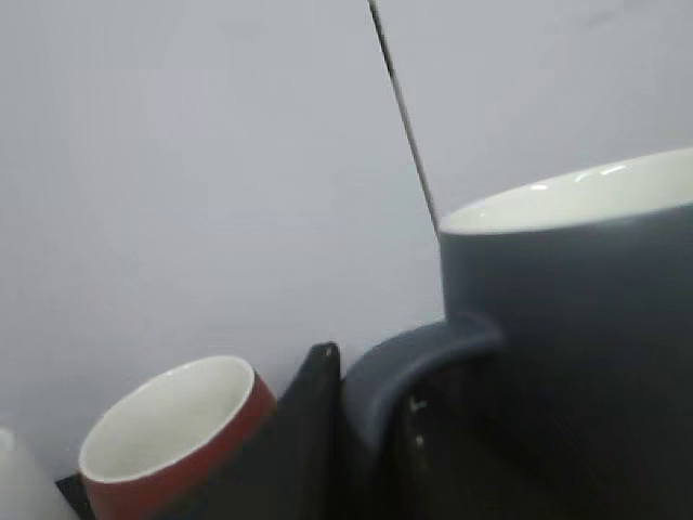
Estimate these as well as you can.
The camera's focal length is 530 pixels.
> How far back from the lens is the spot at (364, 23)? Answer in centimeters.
33.3 cm.
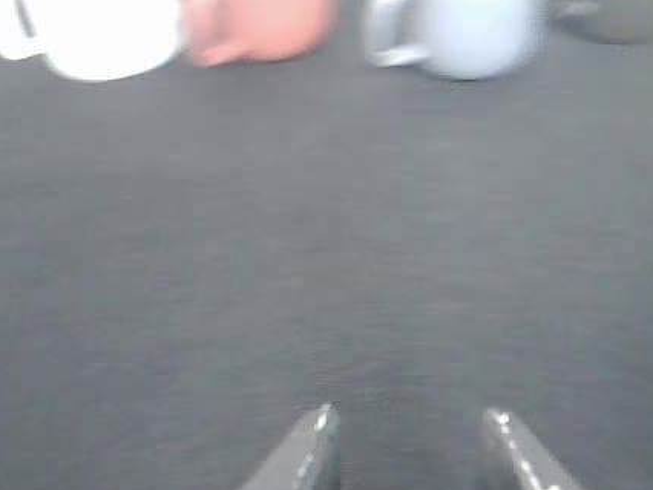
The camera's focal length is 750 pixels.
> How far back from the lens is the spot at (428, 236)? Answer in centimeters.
40.6 cm.
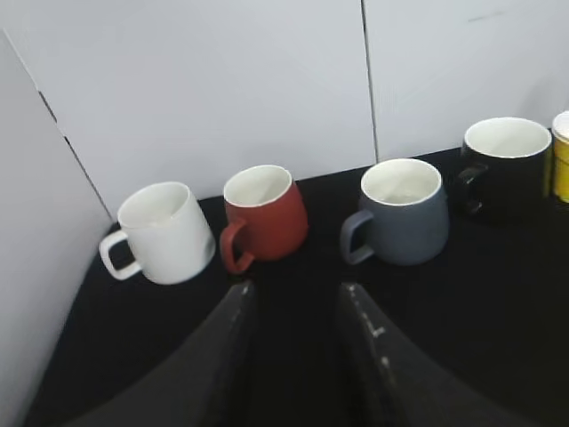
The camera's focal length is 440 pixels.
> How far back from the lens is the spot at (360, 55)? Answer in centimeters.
54.4 cm.
